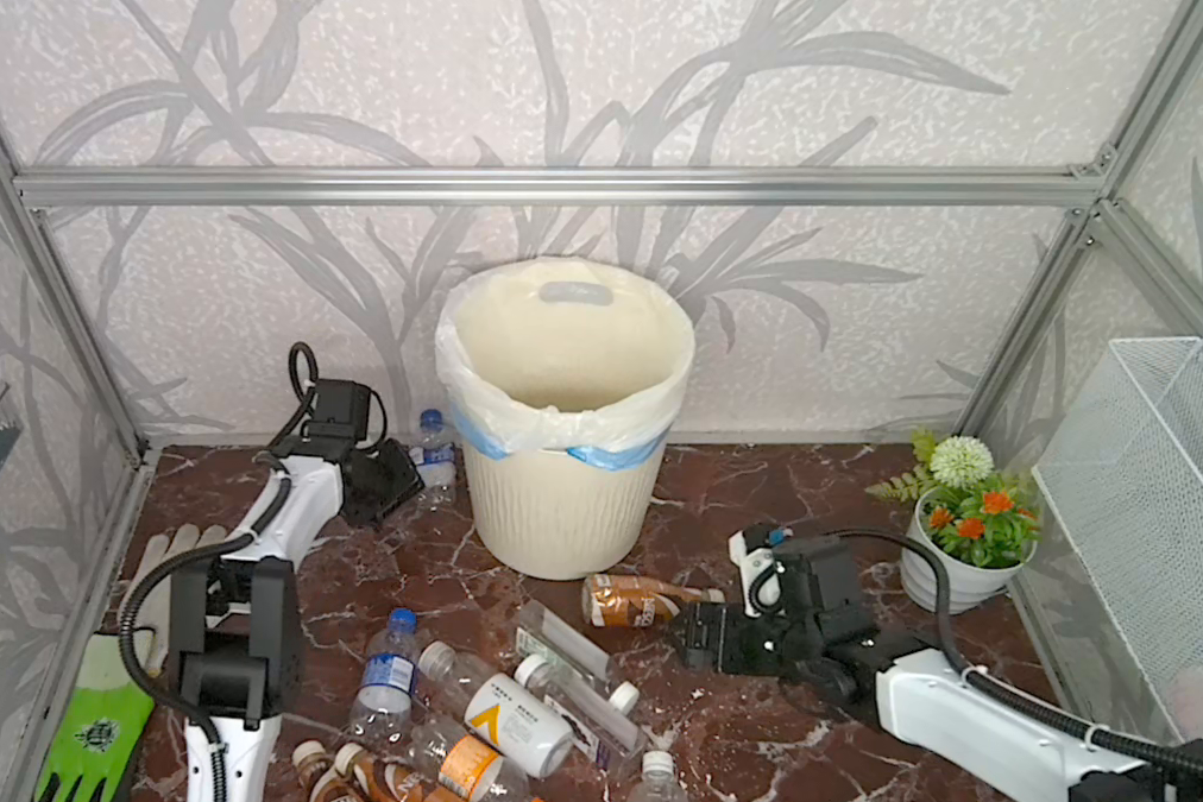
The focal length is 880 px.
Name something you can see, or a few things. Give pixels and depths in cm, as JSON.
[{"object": "brown coffee drink bottle", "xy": [609, 600], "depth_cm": 100.2}, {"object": "translucent white bin liner", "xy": [542, 352], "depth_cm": 105.2}, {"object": "empty clear bottle white cap", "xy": [660, 796], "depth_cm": 85.1}, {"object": "white ribbed trash bin", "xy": [564, 404], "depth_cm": 85.7}]
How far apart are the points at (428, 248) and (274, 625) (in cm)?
56.5
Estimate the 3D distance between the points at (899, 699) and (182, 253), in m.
0.918
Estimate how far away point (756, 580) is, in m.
0.824
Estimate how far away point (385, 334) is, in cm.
115.3
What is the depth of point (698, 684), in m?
0.997
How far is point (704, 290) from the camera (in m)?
1.108
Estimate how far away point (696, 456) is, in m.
1.236
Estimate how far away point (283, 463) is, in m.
0.832
